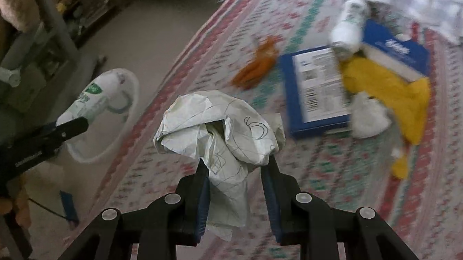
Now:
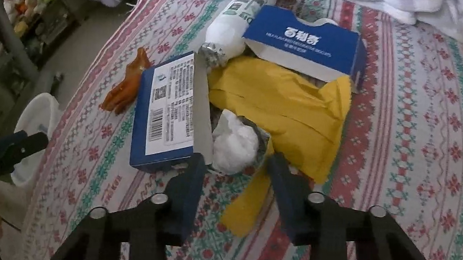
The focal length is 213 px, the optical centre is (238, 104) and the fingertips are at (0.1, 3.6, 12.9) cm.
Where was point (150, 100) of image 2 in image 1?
[298, 80]
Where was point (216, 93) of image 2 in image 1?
[346, 79]
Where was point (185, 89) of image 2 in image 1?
[332, 74]
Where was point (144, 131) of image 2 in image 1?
[298, 103]
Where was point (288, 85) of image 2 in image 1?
[390, 80]
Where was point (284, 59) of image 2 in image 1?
[386, 61]
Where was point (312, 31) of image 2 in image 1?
[404, 44]
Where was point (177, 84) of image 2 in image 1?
[323, 69]
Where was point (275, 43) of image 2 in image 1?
[382, 50]
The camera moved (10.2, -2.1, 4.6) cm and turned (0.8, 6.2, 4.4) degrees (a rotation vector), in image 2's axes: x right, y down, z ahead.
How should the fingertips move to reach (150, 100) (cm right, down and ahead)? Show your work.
In image 1: (298, 80)
Lens distortion: small
Corrected for the turn = (298, 80) rotated by (-0.8, -6.2, -4.4) degrees = (272, 80)
Disparity in x = 272 − 150 = 122 px
Pixels from centre = 272 − 238 = 34 px
Depth = (focal length × move right − pixels from centre × move ahead) ÷ disparity = (213 × 10.2 − 34 × 4.6) ÷ 122 = (2172.6 − 156.4) ÷ 122 = 2016.2 ÷ 122 = 16.5 cm
Right of the camera ≈ -7.2 cm
Down from the camera ≈ -0.4 cm
Offset = (right, down, depth) − fingertips = (-7.2, -0.4, 16.5) − (0.1, 3.6, 12.9) = (-7.3, -4.0, 3.6) cm
Between the fingers? no
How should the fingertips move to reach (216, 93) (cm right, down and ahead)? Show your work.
In image 1: (346, 79)
Lens distortion: too large to triangulate
Depth by eye ≈ 15.6 cm
Right of the camera = (x − centre x) × depth ÷ focal length = (216 − 238) × 15.6 ÷ 213 = -1.6 cm
Down from the camera = (y − centre y) × depth ÷ focal length = (93 − 104) × 15.6 ÷ 213 = -0.8 cm
Offset = (right, down, depth) − fingertips = (-1.6, -0.8, 15.6) − (0.1, 3.6, 12.9) = (-1.7, -4.4, 2.7) cm
Between the fingers? no
